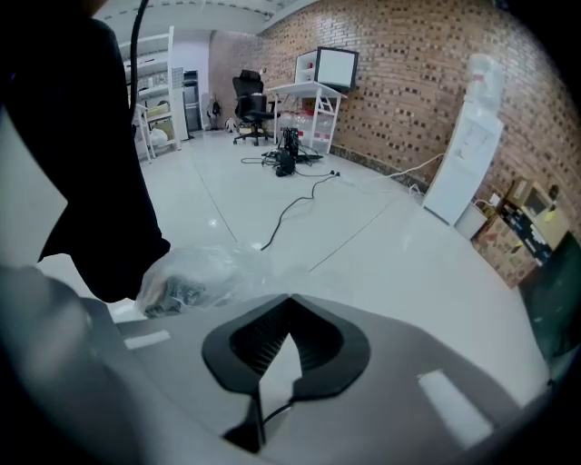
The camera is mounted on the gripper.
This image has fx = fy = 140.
Of the two, the spot at x=402, y=252 and the spot at x=196, y=157, the farther is the spot at x=196, y=157.
Comparing the spot at x=287, y=131 and the spot at x=277, y=277, the more distant object is the spot at x=287, y=131.
The photo places the spot at x=236, y=152 at a depth of 138.5 cm.
The real-world distance between the spot at x=236, y=152 and the spot at x=277, y=277 is approximately 154.1 cm.
Looking through the camera, the spot at x=384, y=168 is about 124.9 cm away.
